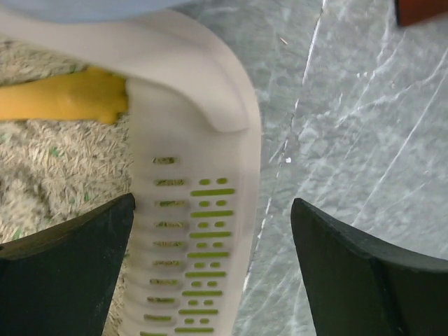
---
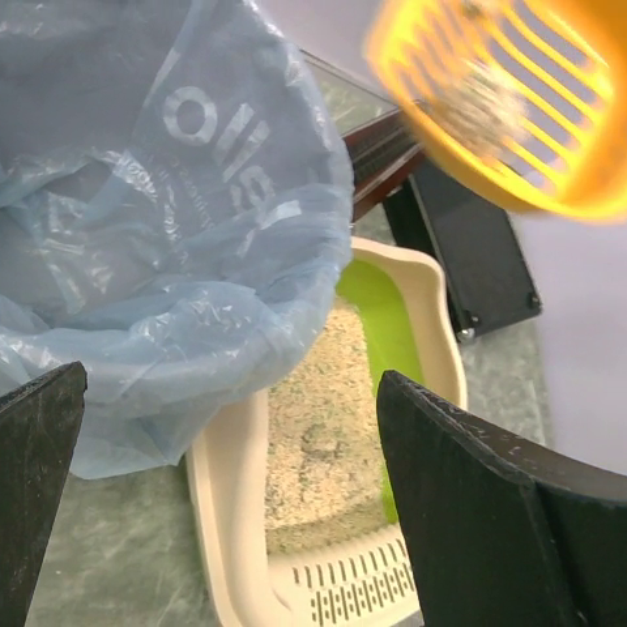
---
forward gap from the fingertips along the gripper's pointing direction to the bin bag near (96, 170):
27.2 centimetres
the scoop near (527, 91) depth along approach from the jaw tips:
11.0 centimetres
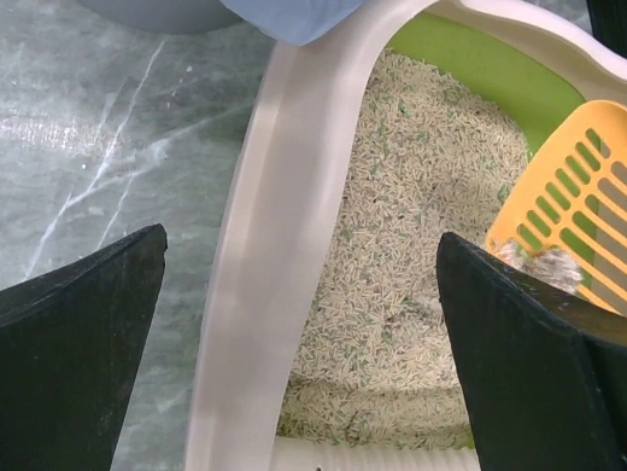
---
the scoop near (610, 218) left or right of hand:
Right
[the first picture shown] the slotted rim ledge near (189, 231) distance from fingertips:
2.5 centimetres
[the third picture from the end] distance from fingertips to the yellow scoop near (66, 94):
11.6 centimetres
